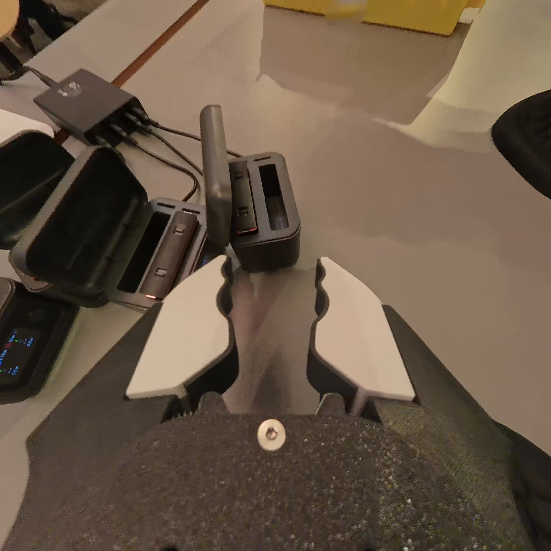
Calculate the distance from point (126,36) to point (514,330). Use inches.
22.9

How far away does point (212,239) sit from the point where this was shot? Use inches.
5.2

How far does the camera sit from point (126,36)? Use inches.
13.5

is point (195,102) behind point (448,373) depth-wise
yes

